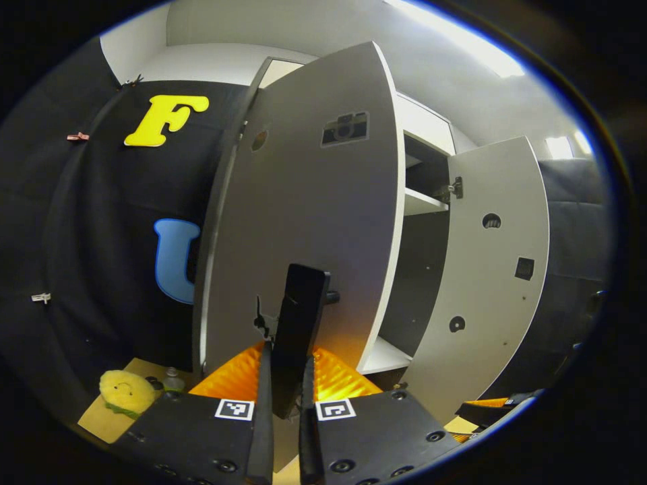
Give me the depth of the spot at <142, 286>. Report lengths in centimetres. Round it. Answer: 46 centimeters
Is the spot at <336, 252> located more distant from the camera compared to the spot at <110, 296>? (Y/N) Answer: N
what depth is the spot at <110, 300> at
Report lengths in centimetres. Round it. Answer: 40 centimeters
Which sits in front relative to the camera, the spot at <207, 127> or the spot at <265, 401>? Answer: the spot at <265, 401>
